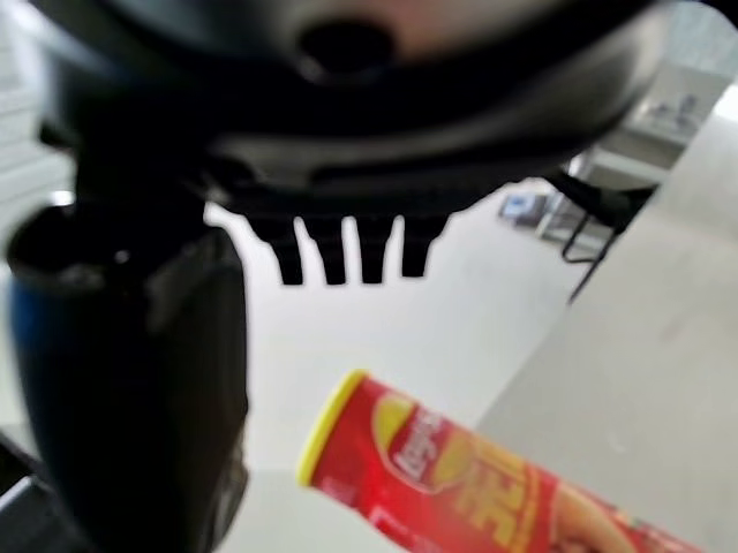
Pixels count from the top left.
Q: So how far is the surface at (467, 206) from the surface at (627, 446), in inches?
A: 12.2
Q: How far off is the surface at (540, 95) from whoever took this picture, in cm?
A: 4.6
